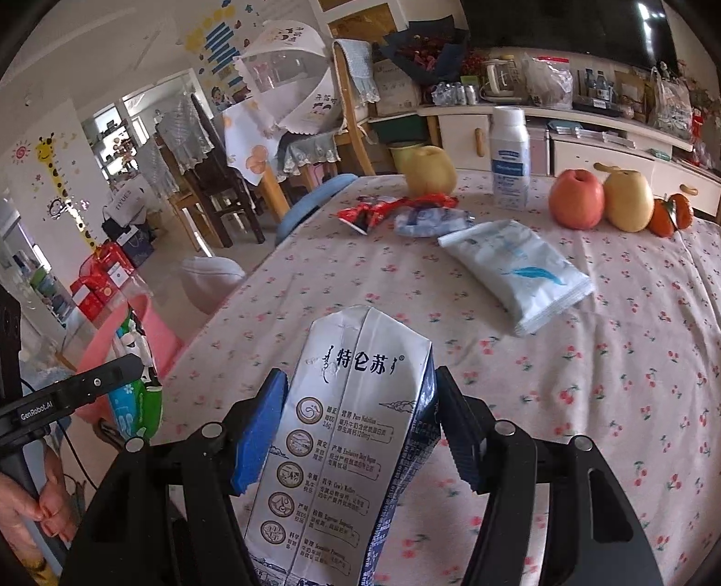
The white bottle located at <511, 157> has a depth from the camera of 28.1 centimetres.
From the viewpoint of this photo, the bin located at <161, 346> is 31.3 centimetres away.
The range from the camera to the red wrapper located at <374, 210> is 35.1 centimetres.
